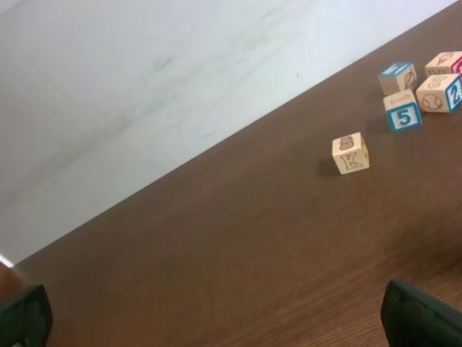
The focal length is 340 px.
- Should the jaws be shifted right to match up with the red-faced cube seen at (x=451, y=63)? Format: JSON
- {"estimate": true}
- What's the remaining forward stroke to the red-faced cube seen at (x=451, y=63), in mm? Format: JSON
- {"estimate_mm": 321}
